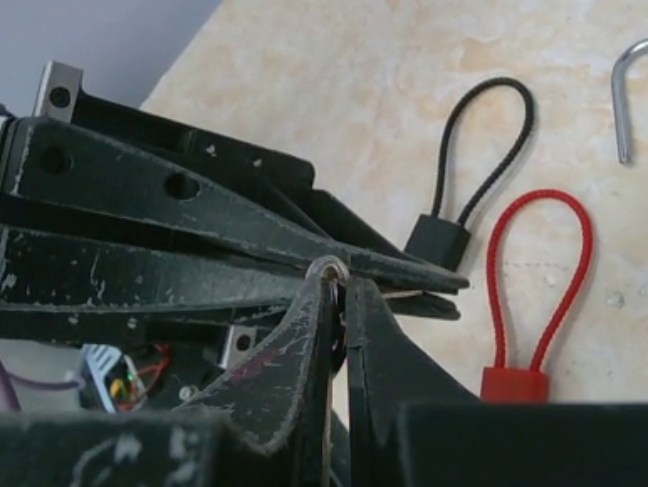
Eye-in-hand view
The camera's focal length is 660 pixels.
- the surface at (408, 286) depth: 173 mm
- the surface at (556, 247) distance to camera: 370 mm
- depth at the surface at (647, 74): 370 mm
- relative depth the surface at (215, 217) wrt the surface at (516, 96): -241 mm
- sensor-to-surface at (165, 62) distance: 758 mm
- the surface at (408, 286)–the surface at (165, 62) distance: 658 mm
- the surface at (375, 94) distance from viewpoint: 499 mm
